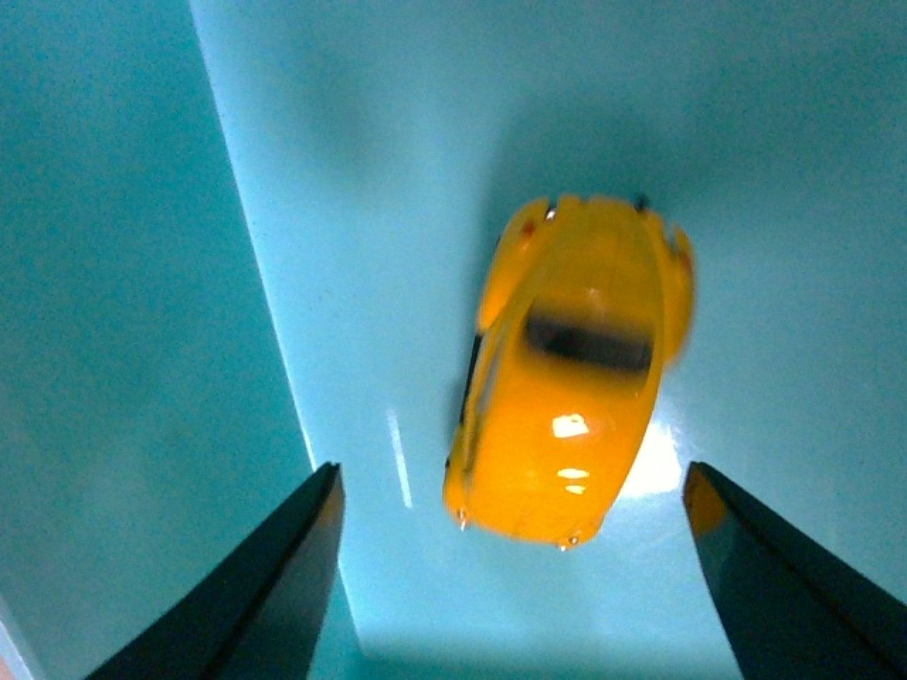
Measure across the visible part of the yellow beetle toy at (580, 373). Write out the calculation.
True size: about 4.0 cm
Endpoints: (474, 350), (658, 390)
Apparent size = sqrt((658 - 474)^2 + (390 - 350)^2) = 188 px
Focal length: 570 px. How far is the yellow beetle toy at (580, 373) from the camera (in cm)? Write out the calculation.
Depth = focal length * true size / apparent size = 570 * 4.0 / 188 = 12.1 cm
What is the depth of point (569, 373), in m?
0.110
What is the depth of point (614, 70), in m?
0.132
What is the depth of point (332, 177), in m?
0.153
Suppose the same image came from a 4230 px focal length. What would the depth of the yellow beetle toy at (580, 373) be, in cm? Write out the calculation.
Depth = focal length * true size / apparent size = 4230 * 4.0 / 188 = 90.0 cm
